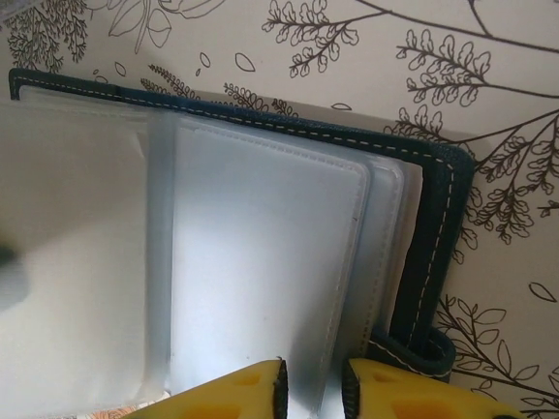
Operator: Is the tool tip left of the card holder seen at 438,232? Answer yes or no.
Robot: Yes.
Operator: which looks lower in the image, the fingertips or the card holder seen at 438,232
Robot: The fingertips.
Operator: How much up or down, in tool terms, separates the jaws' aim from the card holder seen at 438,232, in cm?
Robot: up by 3.9
